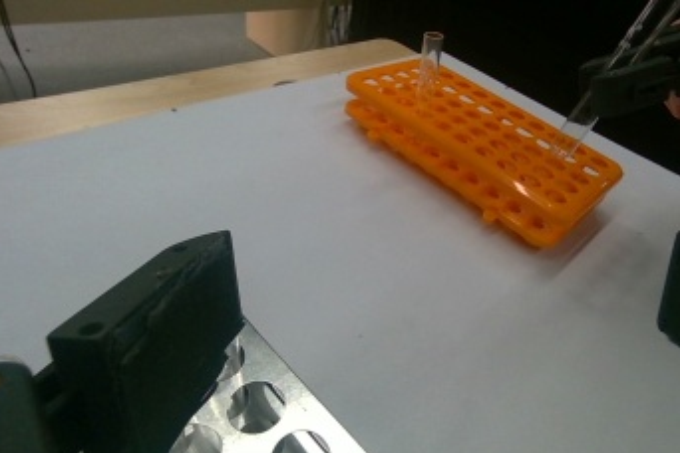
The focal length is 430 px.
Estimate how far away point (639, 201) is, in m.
0.437
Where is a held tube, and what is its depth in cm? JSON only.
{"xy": [577, 124], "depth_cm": 25.8}
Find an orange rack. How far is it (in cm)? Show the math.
Location: (480, 128)
Opposite edges: (349, 77), (587, 213)
Size in the image = √((587 - 349)² + (213 - 77)²) = 274 px
Real size ≈ 24.5 cm
Depth = focal length × real size / size in the image = 430 × 24.5 / 274 = 38.4 cm
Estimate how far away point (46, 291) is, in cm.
23.9
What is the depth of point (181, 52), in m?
1.889
